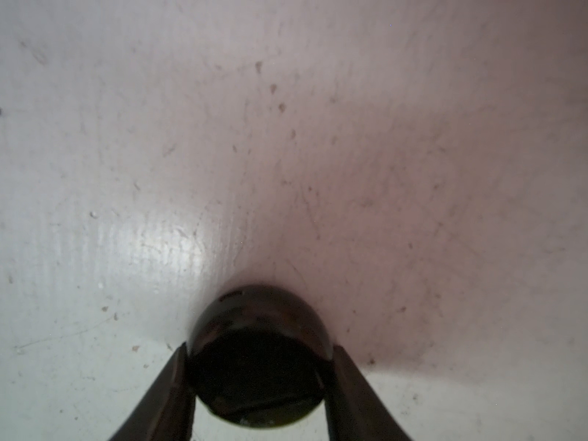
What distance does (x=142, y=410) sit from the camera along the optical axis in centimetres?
6.0

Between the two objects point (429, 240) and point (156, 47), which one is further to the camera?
point (429, 240)

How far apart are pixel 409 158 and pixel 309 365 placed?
67 mm

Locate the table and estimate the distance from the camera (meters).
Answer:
(76, 153), 0.068 meters

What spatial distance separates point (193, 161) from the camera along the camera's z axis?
2.80 inches

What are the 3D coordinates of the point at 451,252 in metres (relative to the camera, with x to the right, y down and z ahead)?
(0.049, 0.009, 0.085)

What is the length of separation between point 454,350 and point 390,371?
0.024 metres

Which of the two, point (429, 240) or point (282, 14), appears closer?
point (282, 14)

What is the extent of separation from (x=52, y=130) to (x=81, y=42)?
0.026 metres

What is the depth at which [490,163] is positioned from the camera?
7.6 centimetres

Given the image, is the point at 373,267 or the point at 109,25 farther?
the point at 373,267

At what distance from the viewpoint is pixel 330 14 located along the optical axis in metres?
0.062

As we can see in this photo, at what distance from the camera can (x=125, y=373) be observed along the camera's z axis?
99 mm

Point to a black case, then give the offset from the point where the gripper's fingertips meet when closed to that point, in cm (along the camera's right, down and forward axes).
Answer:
(259,325), offset (-0.1, -1.9, -1.6)

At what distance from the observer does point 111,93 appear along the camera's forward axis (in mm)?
64

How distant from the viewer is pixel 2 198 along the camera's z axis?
0.071 metres

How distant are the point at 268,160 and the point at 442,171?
5.0cm

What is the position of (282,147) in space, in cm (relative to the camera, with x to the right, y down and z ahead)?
(-0.4, -2.0, 7.1)

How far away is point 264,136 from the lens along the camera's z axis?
0.070 metres
